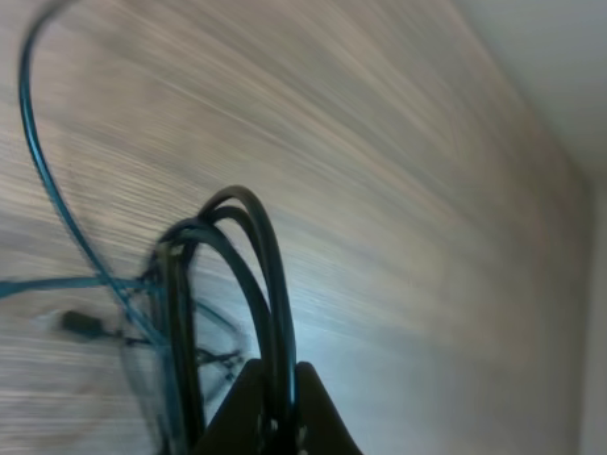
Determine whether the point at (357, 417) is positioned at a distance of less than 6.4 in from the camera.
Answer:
no
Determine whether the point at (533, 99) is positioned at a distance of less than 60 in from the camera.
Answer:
yes
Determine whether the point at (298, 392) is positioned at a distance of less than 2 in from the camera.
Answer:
no
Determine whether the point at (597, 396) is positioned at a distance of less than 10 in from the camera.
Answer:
no
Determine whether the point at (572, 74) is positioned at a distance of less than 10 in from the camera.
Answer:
no
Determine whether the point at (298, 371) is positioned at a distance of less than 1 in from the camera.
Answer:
no
